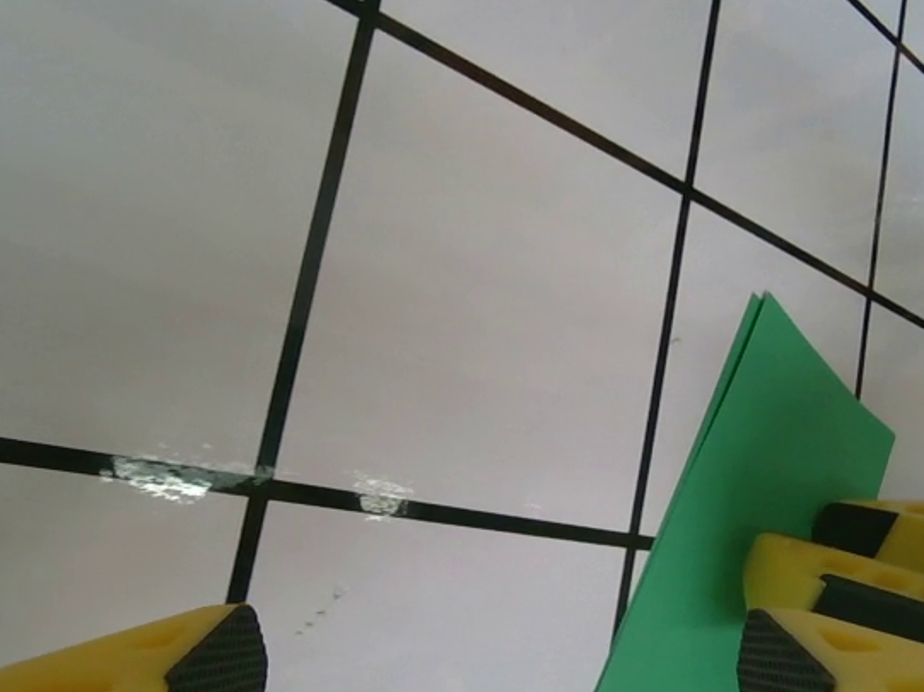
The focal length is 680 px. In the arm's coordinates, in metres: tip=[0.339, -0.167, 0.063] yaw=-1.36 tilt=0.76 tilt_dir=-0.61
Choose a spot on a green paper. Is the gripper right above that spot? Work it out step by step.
Green paper: at (786, 446)
Where the gripper would land: (350, 565)
Offset right in the image: about 0.147 m
Offset up in the image: about 0.020 m
Image right, in the arm's axes = (cos(yaw), sin(yaw)) = (cos(-1.36), sin(-1.36)) = (0.209, -0.978)
Image up, in the arm's axes = (-sin(yaw), cos(yaw)) = (0.978, 0.209)
Move = offset right * image right + offset up * image up = 0.147 * (0.209, -0.978) + 0.020 * (0.978, 0.209) = (0.050, -0.140) m
Target = tip + move = (0.339, -0.167) + (0.050, -0.140) = (0.389, -0.307) m
Length of the move = sqrt(0.050^2 + (-0.140)^2) = 0.149 m
Lined up (within 0.02 m)? 0.149 >= 0.02, so no
